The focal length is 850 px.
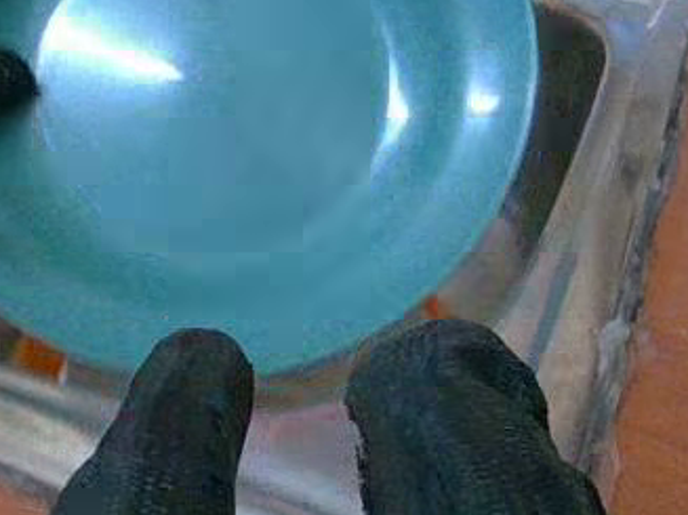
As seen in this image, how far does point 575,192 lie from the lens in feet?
1.007

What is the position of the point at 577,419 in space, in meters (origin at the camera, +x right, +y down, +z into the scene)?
(0.057, 0.040, 0.218)

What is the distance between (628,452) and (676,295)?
0.072 meters

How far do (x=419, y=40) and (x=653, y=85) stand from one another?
0.432 ft

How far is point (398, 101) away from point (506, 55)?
39mm

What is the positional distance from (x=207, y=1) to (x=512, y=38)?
111 mm

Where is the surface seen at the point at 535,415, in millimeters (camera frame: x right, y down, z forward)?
(19, 16, 87)

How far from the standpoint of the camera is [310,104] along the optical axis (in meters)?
0.306

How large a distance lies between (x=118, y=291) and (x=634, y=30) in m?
0.294

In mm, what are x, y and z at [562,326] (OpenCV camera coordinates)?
(60, 20, 246)

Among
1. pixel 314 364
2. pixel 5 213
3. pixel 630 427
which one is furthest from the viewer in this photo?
pixel 5 213

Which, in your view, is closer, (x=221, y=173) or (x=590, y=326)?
(x=590, y=326)

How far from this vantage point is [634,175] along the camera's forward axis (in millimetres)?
320

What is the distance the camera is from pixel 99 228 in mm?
297

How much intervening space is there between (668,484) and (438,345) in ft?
0.462

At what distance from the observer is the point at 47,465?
0.199m

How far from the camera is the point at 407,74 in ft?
1.009

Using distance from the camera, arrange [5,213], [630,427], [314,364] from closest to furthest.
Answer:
[630,427] → [314,364] → [5,213]

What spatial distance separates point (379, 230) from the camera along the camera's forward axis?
29.2cm

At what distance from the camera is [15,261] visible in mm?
282

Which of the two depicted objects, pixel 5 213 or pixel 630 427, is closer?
pixel 630 427

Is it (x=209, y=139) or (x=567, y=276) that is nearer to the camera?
(x=567, y=276)

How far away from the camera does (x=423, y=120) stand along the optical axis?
303mm
